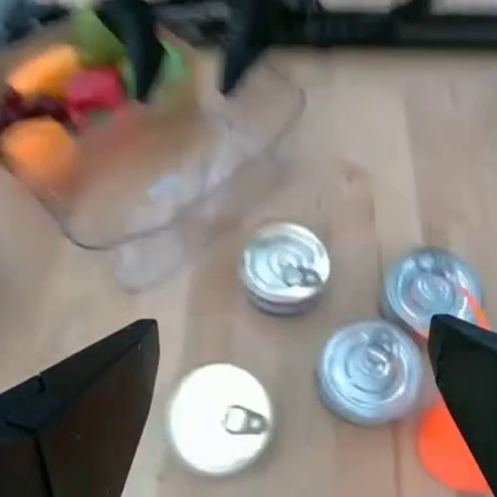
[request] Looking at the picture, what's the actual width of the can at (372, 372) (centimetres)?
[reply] 8.5 centimetres.
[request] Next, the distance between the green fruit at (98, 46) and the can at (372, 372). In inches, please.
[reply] 18.6 inches.
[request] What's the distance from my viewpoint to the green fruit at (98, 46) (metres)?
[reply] 0.530 metres.
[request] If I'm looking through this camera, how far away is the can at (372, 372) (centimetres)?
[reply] 36.4 centimetres.
